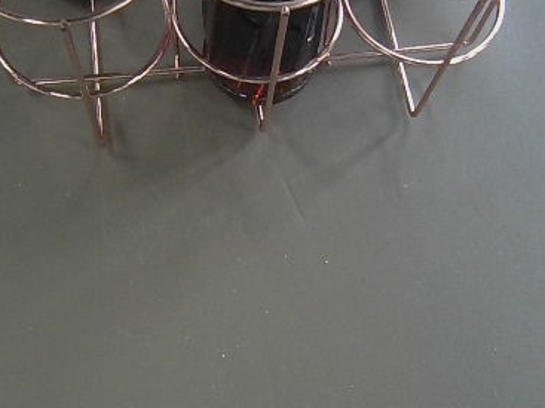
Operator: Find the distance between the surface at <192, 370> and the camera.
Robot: 343 mm
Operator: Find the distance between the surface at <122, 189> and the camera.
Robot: 372 mm
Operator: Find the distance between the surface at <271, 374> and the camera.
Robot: 346 mm
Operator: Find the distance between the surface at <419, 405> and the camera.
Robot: 348 mm
